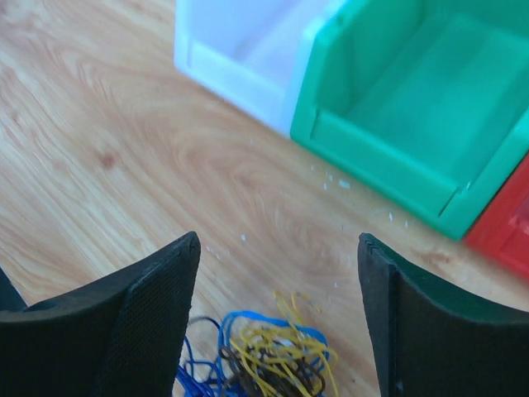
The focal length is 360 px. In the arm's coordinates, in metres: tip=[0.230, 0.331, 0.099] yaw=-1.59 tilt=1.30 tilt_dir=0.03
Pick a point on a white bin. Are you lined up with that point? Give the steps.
White bin: at (244, 39)
Going straight down, the gripper lands at: (310, 282)
Error right in the image ~ -0.052 m
Error up in the image ~ 0.210 m
Image right, in the arm's axes = (cos(yaw), sin(yaw)) = (cos(-1.59), sin(-1.59)) = (-0.019, -1.000)
Image up, in the arm's axes = (-sin(yaw), cos(yaw)) = (1.000, -0.019)
Move = error right * image right + error up * image up = -0.052 * (-0.019, -1.000) + 0.210 * (1.000, -0.019) = (0.211, 0.048) m
Goal = tip + move = (0.230, 0.331) + (0.211, 0.048) = (0.441, 0.379) m
Length of the move = sqrt(0.211**2 + 0.048**2) = 0.216 m
Lined up (within 0.02 m)? 0.216 >= 0.02, so no
